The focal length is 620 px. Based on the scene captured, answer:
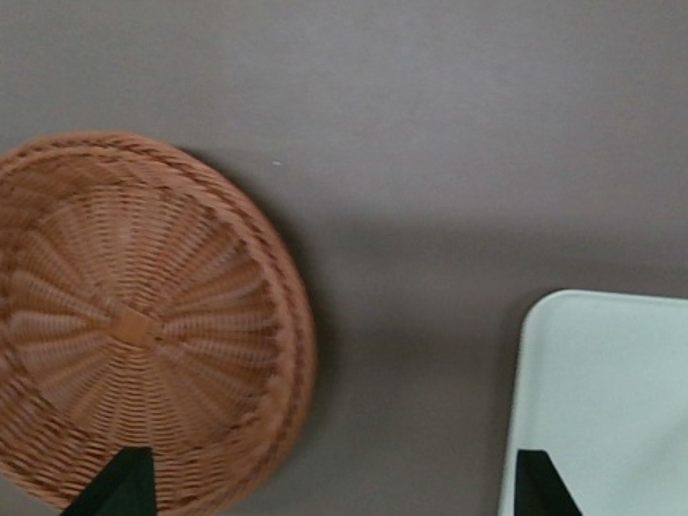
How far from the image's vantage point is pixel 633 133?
411mm

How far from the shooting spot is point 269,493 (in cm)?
50.8

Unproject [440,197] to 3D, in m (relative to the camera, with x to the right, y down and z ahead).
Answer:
(0.070, -0.044, 0.441)

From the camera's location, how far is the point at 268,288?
456mm

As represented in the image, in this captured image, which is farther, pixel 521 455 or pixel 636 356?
pixel 636 356

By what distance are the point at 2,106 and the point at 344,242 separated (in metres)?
0.280

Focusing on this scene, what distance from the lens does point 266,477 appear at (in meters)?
0.449

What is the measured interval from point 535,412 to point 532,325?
0.230 feet

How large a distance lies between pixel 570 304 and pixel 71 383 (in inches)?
15.48

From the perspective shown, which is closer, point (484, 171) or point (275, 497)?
point (484, 171)

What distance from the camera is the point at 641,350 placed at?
1.432ft

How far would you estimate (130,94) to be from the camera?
1.521ft

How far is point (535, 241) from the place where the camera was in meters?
0.436

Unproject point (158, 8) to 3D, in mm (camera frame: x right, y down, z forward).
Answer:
(-132, -179, 448)

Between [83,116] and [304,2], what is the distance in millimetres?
187

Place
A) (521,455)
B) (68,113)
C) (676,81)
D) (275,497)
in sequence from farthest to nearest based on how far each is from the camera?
(275,497) > (68,113) > (676,81) > (521,455)

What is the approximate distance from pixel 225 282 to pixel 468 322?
0.184m

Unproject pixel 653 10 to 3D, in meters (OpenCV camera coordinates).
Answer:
(0.207, -0.165, 0.395)

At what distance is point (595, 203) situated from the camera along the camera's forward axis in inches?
16.71

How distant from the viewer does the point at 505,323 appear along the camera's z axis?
451mm

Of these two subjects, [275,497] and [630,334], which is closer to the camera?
[630,334]

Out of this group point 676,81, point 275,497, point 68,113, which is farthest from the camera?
point 275,497
